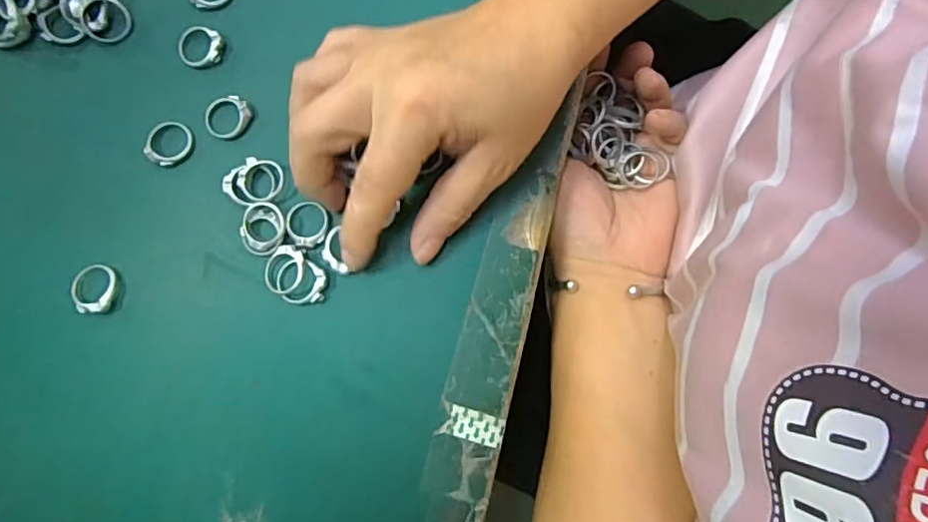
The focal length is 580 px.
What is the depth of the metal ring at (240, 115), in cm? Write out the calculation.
Edge pixels: (204, 117), (254, 117)
Actual size: about 2.4 cm
Apparent size = 254 - 204 = 50 px
Distance from the camera = focal length * actual size / apparent size = 580 * 2.4 / 50 = 27.8 cm
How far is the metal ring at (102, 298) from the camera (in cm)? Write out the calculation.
Edge pixels: (69, 289), (120, 289)
Actual size: about 2.3 cm
Apparent size = 120 - 69 = 51 px
Distance from the camera = focal length * actual size / apparent size = 580 * 2.3 / 51 = 26.2 cm
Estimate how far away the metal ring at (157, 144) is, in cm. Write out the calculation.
Edge pixels: (142, 149), (194, 148)
Actual size: about 2.4 cm
Apparent size = sqrt((194 - 142)^2 + (149 - 148)^2) = 52 px
Distance from the camera = focal length * actual size / apparent size = 580 * 2.4 / 52 = 26.8 cm
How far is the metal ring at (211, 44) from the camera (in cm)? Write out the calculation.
Edge pixels: (177, 47), (225, 47)
Actual size: about 2.3 cm
Apparent size = 225 - 177 = 48 px
Distance from the camera = focal length * actual size / apparent size = 580 * 2.3 / 48 = 27.8 cm
